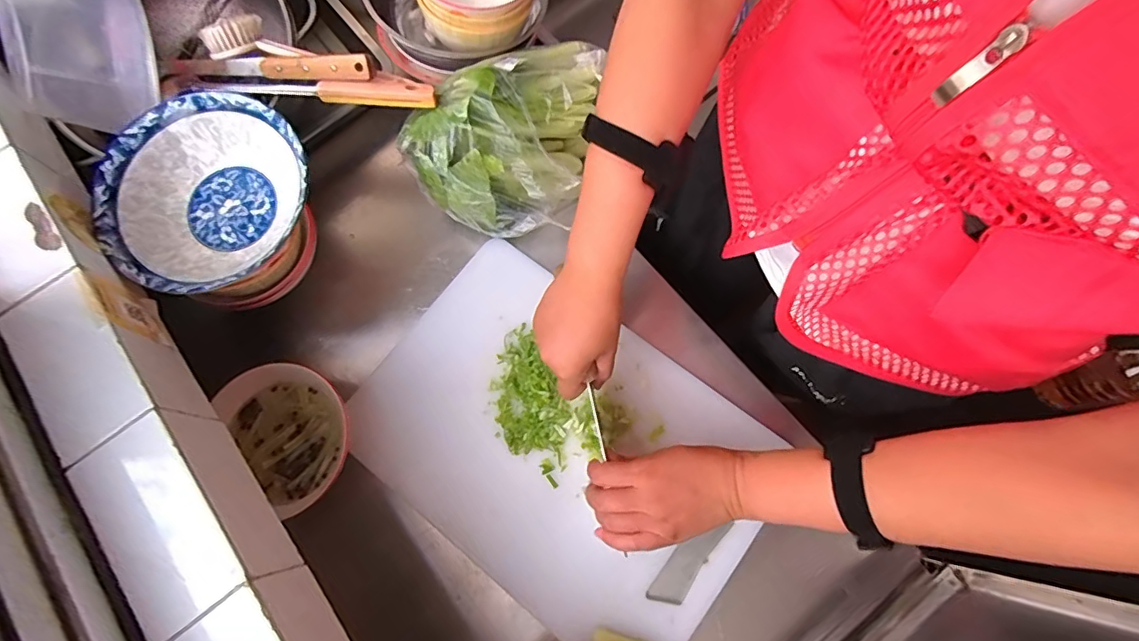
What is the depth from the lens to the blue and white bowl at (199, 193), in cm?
50.6
